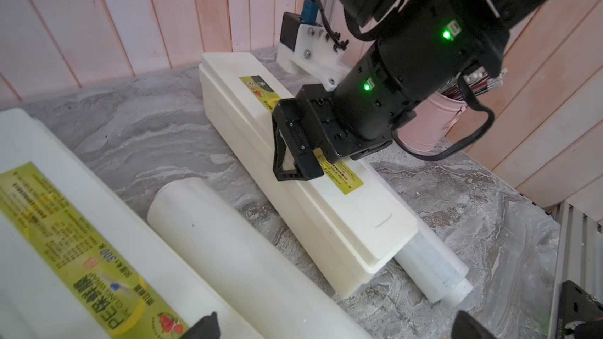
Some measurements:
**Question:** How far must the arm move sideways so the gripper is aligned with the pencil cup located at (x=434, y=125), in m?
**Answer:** 0.185 meters right

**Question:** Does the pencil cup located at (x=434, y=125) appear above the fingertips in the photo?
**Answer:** yes

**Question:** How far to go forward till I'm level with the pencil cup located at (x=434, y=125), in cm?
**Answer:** approximately 37.7 centimeters

